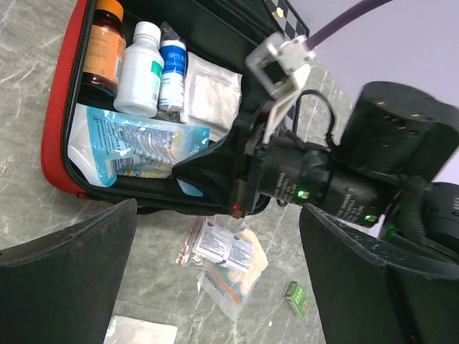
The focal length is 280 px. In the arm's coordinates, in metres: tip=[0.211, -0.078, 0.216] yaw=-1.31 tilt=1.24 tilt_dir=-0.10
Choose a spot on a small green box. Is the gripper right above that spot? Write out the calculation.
Small green box: pixel (295, 297)
Where the gripper would land: (81, 217)
Gap right in the image ≈ 0.375 m
Gap up in the image ≈ -0.126 m
Image right, in the arm's axes = (cos(yaw), sin(yaw)) = (cos(-1.31), sin(-1.31)) = (0.258, -0.966)
Image up, in the arm's axes = (-sin(yaw), cos(yaw)) = (0.966, 0.258)
Move = gap right · image right + gap up · image up = 0.375 · (0.258, -0.966) + (-0.126) · (0.966, 0.258) = (-0.025, -0.395) m
Goal = tip + move = (0.211, -0.078) + (-0.025, -0.395) = (0.186, -0.473) m
Distance to move = √((-0.025)² + (-0.395)²) = 0.396 m
Lined up (within 0.02 m)? 0.396 ≥ 0.02, so no
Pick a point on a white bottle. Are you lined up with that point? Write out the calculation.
White bottle: pixel (138, 96)
Where the gripper would land: (81, 217)
Gap right in the image ≈ 0.021 m
Gap up in the image ≈ 0.125 m
Image right, in the arm's axes = (cos(yaw), sin(yaw)) = (cos(-1.31), sin(-1.31)) = (0.258, -0.966)
Image up, in the arm's axes = (-sin(yaw), cos(yaw)) = (0.966, 0.258)
Move = gap right · image right + gap up · image up = 0.021 · (0.258, -0.966) + 0.125 · (0.966, 0.258) = (0.126, 0.012) m
Goal = tip + move = (0.211, -0.078) + (0.126, 0.012) = (0.337, -0.066) m
Distance to move = √(0.126² + 0.012²) = 0.127 m
Lined up (within 0.02 m)? 0.127 ≥ 0.02, so no
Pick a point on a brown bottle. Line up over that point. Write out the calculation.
Brown bottle: pixel (107, 42)
Where the gripper would land: (81, 217)
Gap right in the image ≈ -0.017 m, ignoring height (the point only appears right of the landing spot because of the viewpoint)
Gap up in the image ≈ 0.166 m
Image right, in the arm's axes = (cos(yaw), sin(yaw)) = (cos(-1.31), sin(-1.31)) = (0.258, -0.966)
Image up, in the arm's axes = (-sin(yaw), cos(yaw)) = (0.966, 0.258)
Move = gap right · image right + gap up · image up = -0.017 · (0.258, -0.966) + 0.166 · (0.966, 0.258) = (0.156, 0.059) m
Goal = tip + move = (0.211, -0.078) + (0.156, 0.059) = (0.367, -0.019) m
Distance to move = √(0.156² + 0.059²) = 0.167 m
Lined up before the move (within 0.02 m)? 0.167 ≥ 0.02, so no
